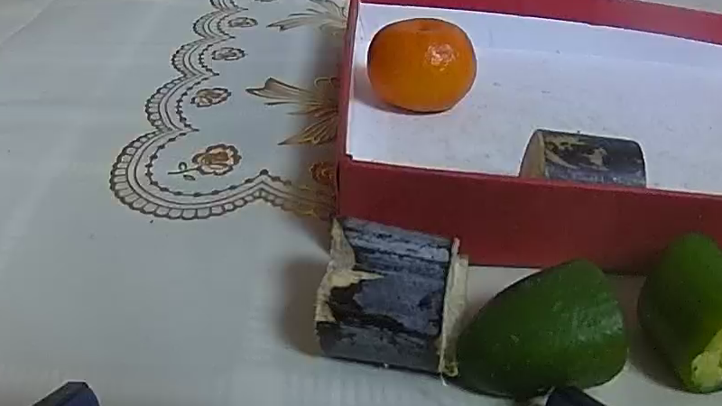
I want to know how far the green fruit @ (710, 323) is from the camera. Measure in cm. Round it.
roughly 15 centimetres
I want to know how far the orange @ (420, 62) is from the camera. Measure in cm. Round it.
roughly 25 centimetres
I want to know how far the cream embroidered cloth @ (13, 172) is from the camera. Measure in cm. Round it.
roughly 24 centimetres
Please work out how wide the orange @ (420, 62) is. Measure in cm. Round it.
roughly 4 centimetres
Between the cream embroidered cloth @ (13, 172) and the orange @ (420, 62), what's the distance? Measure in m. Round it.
roughly 0.16 metres
